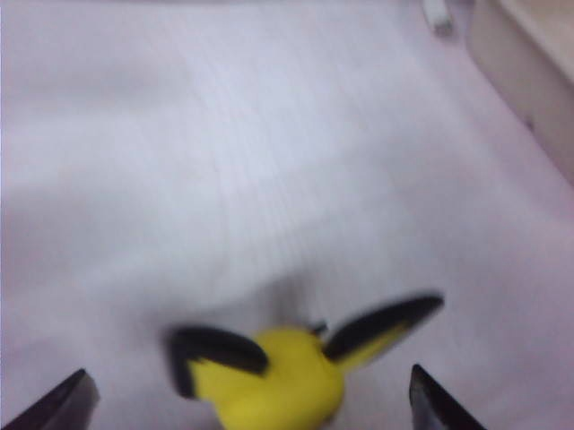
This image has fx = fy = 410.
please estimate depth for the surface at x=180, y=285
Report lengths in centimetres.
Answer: Approximately 15.7 cm.
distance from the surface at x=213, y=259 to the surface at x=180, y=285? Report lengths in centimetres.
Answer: Approximately 1.6 cm.
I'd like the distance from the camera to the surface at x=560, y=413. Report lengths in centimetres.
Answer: Approximately 14.4 cm.
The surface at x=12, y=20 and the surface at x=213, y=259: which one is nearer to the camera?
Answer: The surface at x=213, y=259.
